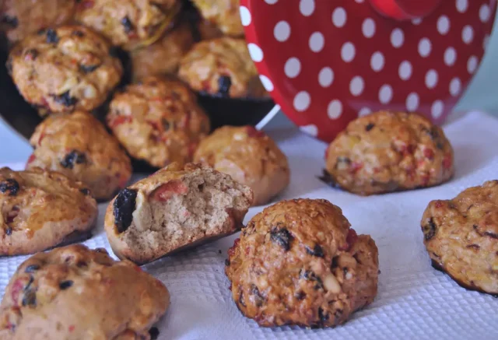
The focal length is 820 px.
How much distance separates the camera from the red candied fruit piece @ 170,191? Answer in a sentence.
The distance between the lens and the red candied fruit piece @ 170,191 is 328 millimeters.
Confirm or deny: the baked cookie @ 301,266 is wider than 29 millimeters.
Yes.
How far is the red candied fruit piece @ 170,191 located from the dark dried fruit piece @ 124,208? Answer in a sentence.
From the red candied fruit piece @ 170,191 to the dark dried fruit piece @ 124,208 it is 20 millimeters.
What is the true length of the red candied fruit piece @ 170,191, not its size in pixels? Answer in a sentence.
The real-world length of the red candied fruit piece @ 170,191 comes to approximately 14 millimeters.
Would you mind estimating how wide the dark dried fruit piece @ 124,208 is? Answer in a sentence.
In reality, the dark dried fruit piece @ 124,208 is 8 millimeters wide.
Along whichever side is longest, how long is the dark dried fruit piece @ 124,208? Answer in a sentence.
The object referred to as the dark dried fruit piece @ 124,208 is roughly 17 millimeters long.
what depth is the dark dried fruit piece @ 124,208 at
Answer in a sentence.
The camera sees the dark dried fruit piece @ 124,208 at a depth of 321 millimeters.
